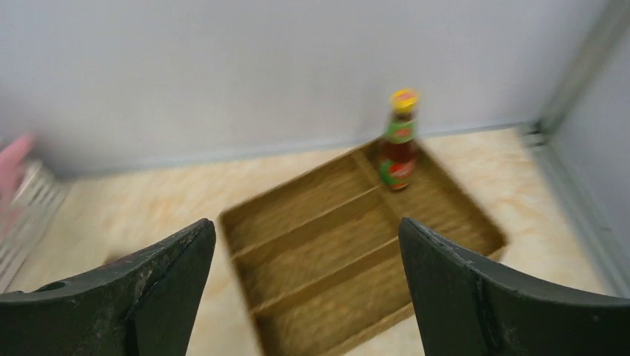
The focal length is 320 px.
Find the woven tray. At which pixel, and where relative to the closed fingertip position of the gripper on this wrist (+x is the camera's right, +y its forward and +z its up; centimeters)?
(327, 259), offset (2.2, 34.8, -10.3)

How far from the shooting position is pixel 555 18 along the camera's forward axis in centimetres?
46.1

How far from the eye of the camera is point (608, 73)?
0.47 meters

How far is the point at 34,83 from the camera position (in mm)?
511

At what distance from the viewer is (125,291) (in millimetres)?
76

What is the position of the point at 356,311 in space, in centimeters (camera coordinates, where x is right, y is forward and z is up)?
(5.8, 44.9, -18.4)

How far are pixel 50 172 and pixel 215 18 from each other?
1.803 feet

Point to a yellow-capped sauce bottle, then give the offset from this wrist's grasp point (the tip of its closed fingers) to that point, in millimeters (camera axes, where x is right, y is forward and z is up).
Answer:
(399, 141), offset (121, 298, 75)

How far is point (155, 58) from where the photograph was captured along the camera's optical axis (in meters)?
0.49

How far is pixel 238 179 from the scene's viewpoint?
2.020 ft

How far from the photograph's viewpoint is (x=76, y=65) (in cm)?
48.9

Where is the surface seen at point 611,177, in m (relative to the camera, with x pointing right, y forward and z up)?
(0.456, 0.490, 0.004)

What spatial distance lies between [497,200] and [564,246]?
4.27 inches

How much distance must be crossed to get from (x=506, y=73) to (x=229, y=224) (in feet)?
1.73

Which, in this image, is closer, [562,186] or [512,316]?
[512,316]

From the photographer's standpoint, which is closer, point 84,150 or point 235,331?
point 235,331

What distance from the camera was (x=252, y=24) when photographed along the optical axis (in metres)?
0.45

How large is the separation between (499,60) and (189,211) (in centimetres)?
58.9

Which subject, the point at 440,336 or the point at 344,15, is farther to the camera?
the point at 344,15
